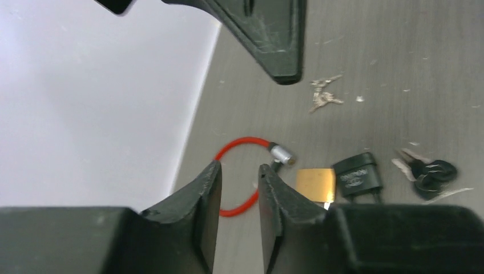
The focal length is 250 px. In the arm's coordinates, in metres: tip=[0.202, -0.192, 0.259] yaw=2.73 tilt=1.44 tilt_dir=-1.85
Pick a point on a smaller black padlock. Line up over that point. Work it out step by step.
Smaller black padlock: pixel (358, 181)
Going straight down, the gripper lands at: (384, 222)
Error right in the picture ≈ -0.010 m
Error up in the picture ≈ 0.049 m
Picture right, in the arm's axes = (cos(yaw), sin(yaw)) = (cos(2.73), sin(2.73)) = (-0.916, 0.400)
Picture up, in the arm's axes = (-sin(yaw), cos(yaw)) = (-0.400, -0.916)
Move = error right × picture right + error up × picture up = -0.010 × (-0.916, 0.400) + 0.049 × (-0.400, -0.916) = (-0.010, -0.049) m
New position = tip + move = (0.202, -0.192) + (-0.010, -0.049) = (0.192, -0.241) m
Distance to move = √((-0.010)² + (-0.049)²) = 0.050 m
Lined up already (within 0.02 m)? 0.050 ≥ 0.02, so no
